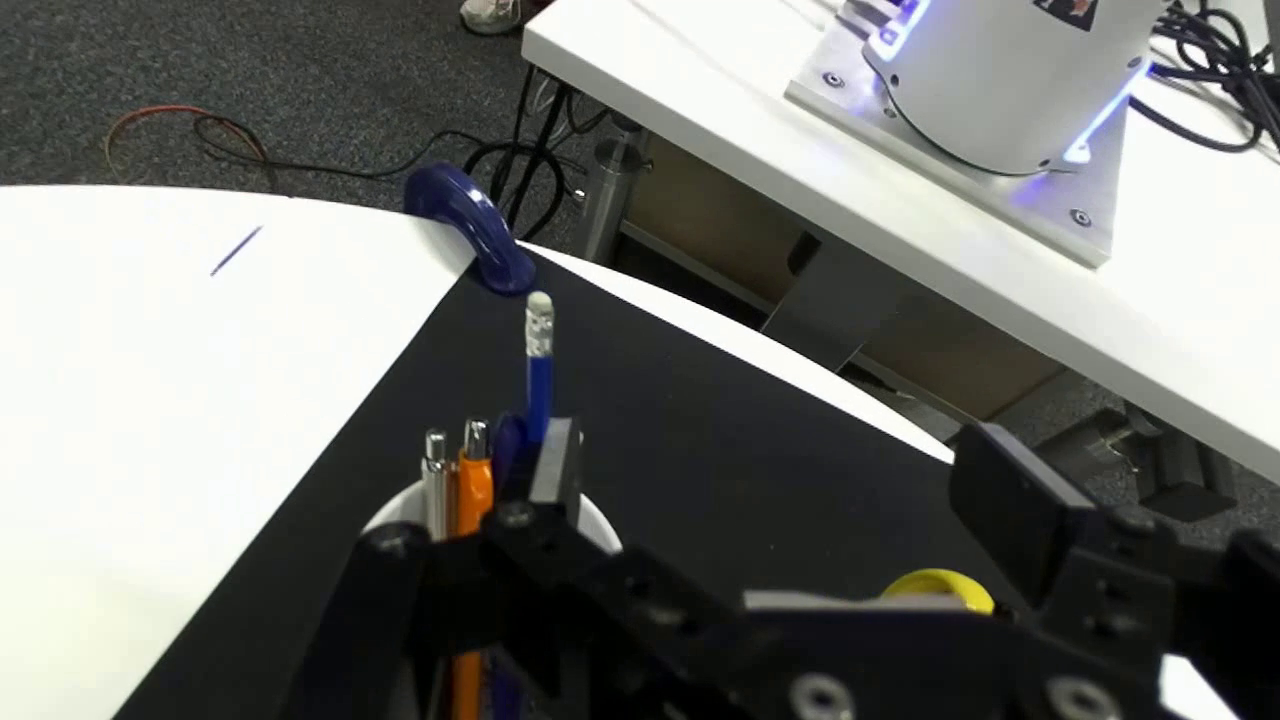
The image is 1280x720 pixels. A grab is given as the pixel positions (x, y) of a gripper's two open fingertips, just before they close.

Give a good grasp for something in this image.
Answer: [[485, 386], [579, 375]]

